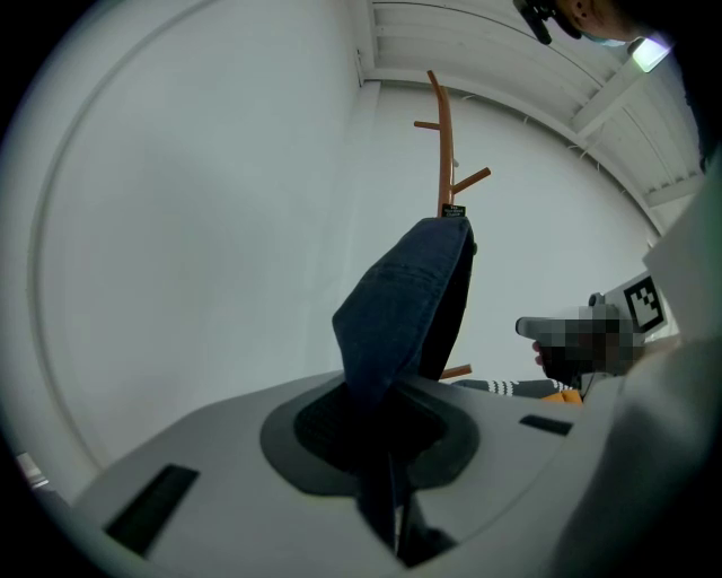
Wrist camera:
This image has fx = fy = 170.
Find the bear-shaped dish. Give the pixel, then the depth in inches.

I can't tell, because I don't see any bear-shaped dish.

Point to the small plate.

I can't see the small plate here.

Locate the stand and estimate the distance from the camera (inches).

(446, 148), 12.0 in

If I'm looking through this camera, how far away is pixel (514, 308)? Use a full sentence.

Pixel (514, 308) appears at a camera distance of 30.3 in.

